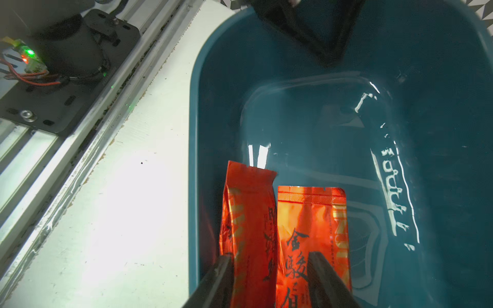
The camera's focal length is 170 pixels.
Aligning the claw with the bag @ (312,216) in the gripper's frame takes 0.033 meters right and 0.004 meters up.
The approach depth from the fingertips to the bag @ (312,216) is about 0.026 meters.
